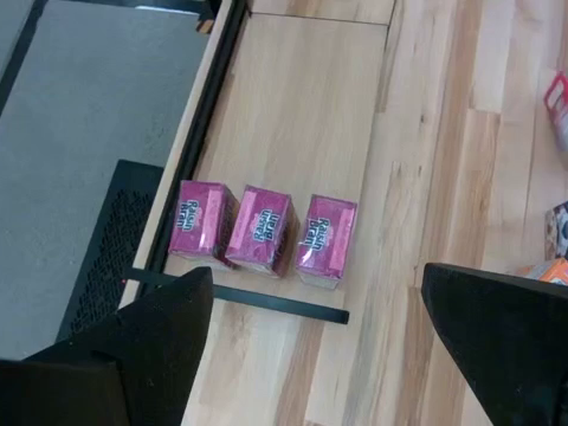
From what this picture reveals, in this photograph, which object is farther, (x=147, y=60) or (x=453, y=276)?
(x=147, y=60)

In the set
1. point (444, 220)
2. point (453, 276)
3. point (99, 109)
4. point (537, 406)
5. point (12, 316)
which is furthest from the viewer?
point (99, 109)

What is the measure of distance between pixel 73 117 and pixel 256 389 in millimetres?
1381

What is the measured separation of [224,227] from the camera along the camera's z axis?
0.380 m

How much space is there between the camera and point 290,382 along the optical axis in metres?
0.462

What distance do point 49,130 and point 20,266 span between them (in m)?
0.520

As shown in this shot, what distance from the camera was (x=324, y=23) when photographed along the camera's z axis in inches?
21.79

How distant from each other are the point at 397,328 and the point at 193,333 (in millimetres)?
427

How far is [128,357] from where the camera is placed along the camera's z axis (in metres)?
0.062

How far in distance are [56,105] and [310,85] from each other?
52.67 inches

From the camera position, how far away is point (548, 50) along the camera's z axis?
1.815ft

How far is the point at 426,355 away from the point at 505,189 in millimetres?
240

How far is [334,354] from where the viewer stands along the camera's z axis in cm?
46.7

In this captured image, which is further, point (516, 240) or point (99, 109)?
point (99, 109)

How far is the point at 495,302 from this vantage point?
0.245 feet

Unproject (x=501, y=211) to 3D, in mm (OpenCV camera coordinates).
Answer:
(282, -2, 497)

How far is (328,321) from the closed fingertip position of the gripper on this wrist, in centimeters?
38.3

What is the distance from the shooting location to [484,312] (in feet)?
0.254

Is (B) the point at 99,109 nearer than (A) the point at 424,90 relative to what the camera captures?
No

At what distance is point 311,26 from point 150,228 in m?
0.368

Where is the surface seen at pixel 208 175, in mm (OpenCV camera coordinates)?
(-100, -49, 509)

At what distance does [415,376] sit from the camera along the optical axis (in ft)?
1.484

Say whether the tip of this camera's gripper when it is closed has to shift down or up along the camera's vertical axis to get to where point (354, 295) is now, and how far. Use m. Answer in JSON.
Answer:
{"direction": "down", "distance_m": 0.084}

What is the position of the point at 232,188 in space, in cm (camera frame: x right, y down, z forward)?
(-6.8, -3.2, 50.2)

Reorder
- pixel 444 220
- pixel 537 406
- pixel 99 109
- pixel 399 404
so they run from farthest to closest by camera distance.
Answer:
pixel 99 109 > pixel 444 220 > pixel 399 404 > pixel 537 406

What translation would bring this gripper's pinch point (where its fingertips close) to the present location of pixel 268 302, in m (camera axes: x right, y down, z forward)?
(-0.028, 0.083, 0.331)

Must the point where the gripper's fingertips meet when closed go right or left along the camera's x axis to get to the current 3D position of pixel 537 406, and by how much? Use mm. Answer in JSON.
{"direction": "right", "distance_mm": 34}
